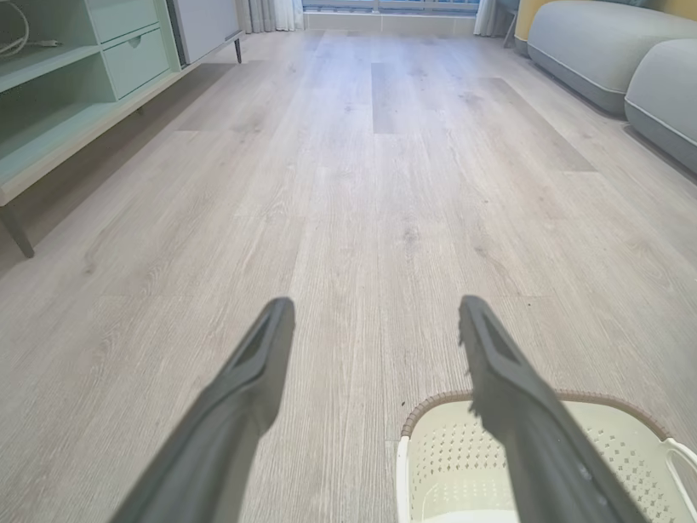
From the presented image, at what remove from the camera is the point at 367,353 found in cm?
74.5

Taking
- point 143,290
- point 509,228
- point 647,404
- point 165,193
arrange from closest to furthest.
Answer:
point 647,404 < point 143,290 < point 509,228 < point 165,193

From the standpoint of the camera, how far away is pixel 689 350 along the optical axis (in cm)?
70.5

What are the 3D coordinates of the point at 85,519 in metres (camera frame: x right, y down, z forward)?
(-0.340, 0.334, 0.554)

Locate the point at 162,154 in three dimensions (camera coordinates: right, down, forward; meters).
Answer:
(-0.646, -0.373, 1.495)

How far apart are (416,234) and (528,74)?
1941 mm

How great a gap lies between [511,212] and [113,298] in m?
0.986

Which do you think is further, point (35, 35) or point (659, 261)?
point (35, 35)

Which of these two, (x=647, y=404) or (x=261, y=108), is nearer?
(x=647, y=404)

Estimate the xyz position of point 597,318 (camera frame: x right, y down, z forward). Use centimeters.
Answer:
(49.6, 11.4, 78.4)

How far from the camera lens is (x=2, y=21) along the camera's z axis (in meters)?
1.091

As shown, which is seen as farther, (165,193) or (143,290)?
(165,193)

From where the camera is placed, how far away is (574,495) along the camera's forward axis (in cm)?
5.8

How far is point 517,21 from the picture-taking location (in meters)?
2.806

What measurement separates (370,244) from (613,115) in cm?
152.0

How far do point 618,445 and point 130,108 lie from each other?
149.4 centimetres

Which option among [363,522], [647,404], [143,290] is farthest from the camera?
[143,290]

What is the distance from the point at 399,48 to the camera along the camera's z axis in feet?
9.944

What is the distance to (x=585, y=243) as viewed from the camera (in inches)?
39.01

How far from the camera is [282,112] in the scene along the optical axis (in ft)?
6.016

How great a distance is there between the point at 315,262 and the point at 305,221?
0.600 ft

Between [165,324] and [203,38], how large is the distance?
1.569m

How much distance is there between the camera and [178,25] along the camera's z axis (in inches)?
64.59
